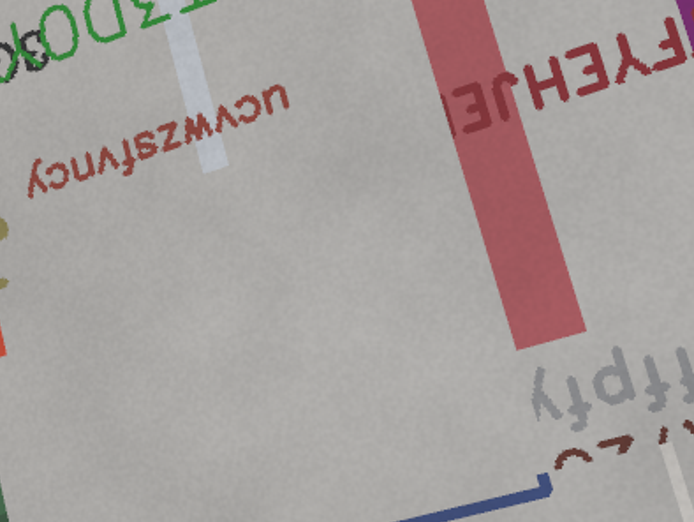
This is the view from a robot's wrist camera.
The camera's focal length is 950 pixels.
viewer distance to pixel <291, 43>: 133 millimeters
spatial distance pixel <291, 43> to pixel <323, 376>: 46 millimeters
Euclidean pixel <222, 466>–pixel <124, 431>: 15 millimeters
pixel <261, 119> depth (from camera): 132 millimeters
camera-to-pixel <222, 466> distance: 129 millimeters
